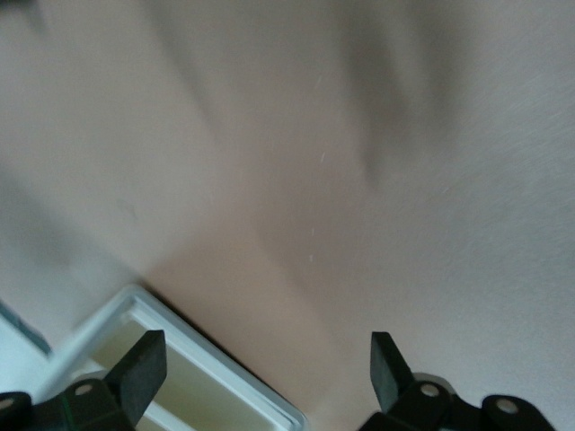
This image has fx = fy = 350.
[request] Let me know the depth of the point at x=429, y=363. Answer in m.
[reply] 0.281 meters
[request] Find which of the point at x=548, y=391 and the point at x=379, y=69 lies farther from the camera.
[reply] the point at x=548, y=391
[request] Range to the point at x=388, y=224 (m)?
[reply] 0.213 meters
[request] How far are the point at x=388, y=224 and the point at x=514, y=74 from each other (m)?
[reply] 0.100 meters
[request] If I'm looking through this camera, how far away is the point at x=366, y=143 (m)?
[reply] 0.186 meters
